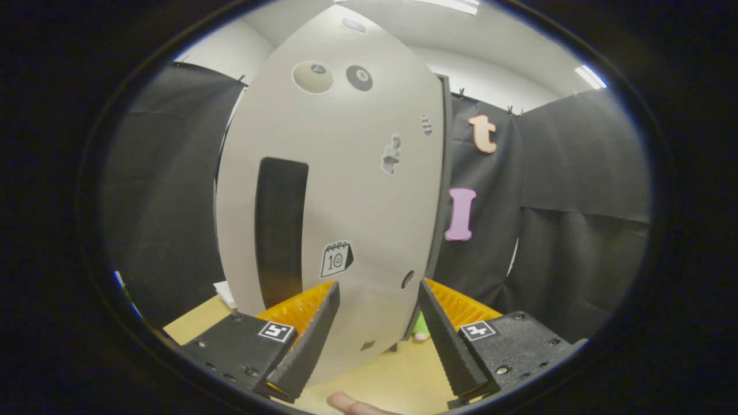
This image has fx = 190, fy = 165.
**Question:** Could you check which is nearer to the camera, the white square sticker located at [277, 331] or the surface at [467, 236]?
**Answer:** the white square sticker located at [277, 331]

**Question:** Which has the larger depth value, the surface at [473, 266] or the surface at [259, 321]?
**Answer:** the surface at [473, 266]

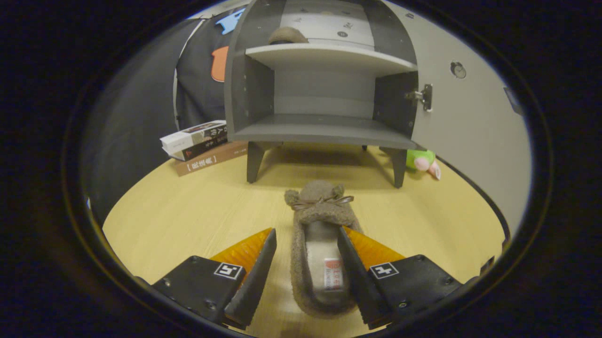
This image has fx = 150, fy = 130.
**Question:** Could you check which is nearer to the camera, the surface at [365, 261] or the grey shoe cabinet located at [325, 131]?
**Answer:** the surface at [365, 261]

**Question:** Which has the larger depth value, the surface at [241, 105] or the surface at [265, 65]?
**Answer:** the surface at [265, 65]

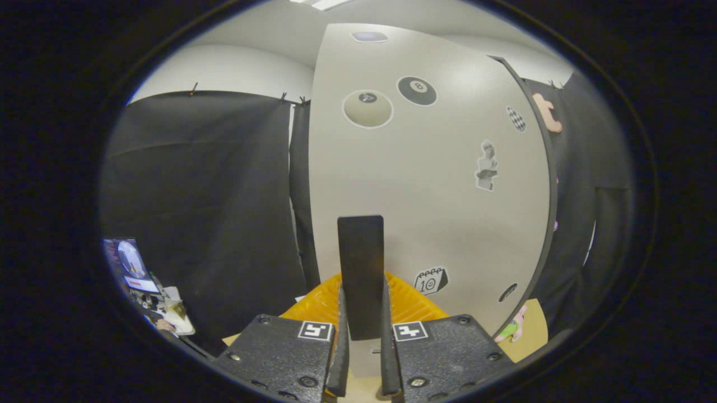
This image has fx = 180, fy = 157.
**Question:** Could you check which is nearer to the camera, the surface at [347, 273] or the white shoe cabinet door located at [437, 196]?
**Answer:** the surface at [347, 273]

